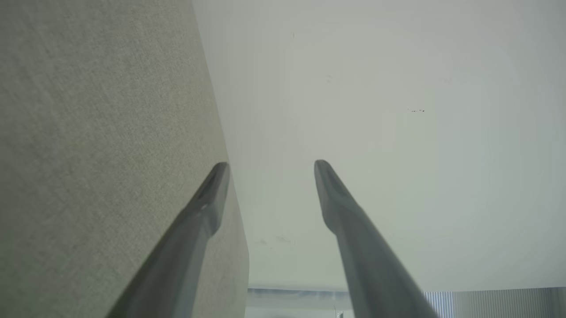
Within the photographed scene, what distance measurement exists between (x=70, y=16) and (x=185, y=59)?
0.473 ft

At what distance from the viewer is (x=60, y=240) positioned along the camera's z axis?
120 mm

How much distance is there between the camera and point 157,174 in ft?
0.670

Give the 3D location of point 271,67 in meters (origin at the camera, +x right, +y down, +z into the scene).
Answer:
(-0.024, -0.211, 0.542)

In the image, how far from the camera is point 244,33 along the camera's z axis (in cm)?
49.9

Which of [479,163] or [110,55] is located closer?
[110,55]

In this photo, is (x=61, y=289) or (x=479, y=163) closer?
(x=61, y=289)

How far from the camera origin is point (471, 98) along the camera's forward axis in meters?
0.572

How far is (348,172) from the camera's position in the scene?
728 mm

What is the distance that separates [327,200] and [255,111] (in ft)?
1.802

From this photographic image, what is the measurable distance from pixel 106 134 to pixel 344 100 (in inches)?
21.22

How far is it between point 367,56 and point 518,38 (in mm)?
364

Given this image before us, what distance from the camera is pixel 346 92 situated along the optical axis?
57.4cm

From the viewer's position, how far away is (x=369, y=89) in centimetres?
56.9

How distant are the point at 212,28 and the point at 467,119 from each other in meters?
0.725

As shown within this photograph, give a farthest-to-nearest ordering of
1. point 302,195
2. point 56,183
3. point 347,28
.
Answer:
point 302,195 → point 347,28 → point 56,183

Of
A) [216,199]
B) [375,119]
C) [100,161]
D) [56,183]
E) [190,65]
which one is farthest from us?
[375,119]

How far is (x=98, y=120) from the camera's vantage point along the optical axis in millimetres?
145

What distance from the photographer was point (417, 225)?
793 mm

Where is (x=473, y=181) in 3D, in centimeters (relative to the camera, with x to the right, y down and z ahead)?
(65.7, 10.1, 72.0)

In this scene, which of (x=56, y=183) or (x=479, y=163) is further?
(x=479, y=163)

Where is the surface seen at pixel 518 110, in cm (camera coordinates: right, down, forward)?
(67.6, -12.0, 58.5)

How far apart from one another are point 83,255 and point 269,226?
0.806 meters
